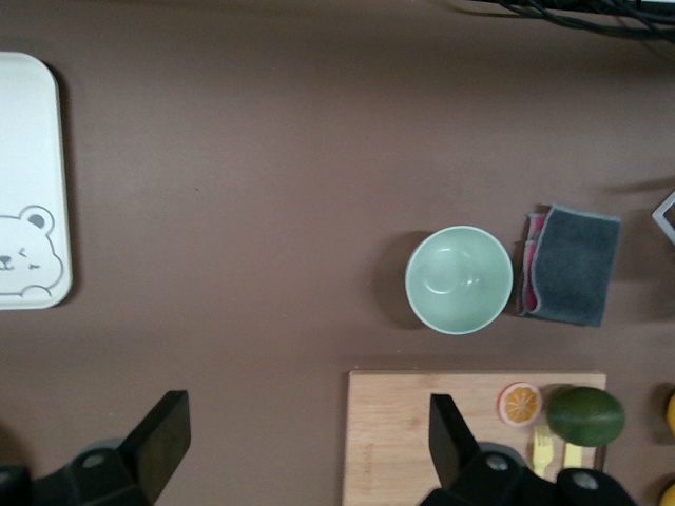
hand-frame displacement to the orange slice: 9.3 inches right, then 6.5 inches down, then 12.6 inches forward
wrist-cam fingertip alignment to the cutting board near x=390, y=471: 3.0 inches right, then 9.7 inches down
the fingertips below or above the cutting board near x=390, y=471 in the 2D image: above
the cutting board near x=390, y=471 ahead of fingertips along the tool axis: 12.2 inches
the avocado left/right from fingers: 11.4 inches right
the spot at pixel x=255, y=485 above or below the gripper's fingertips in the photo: below
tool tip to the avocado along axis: 10.8 inches
